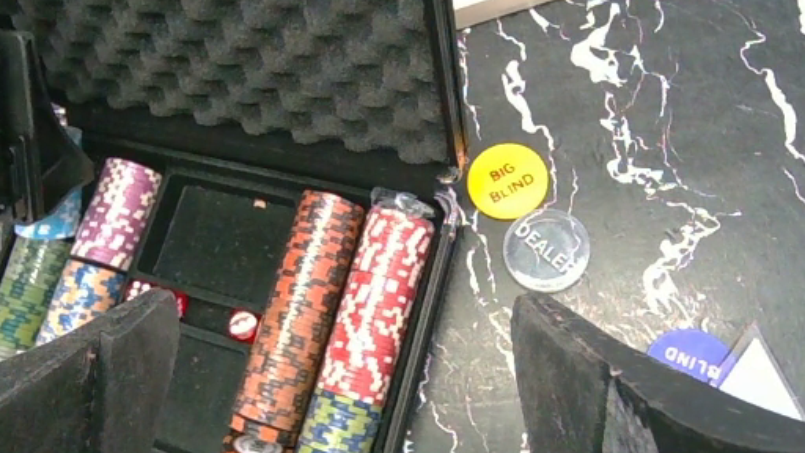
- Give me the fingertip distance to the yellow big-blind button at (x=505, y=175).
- 289 mm
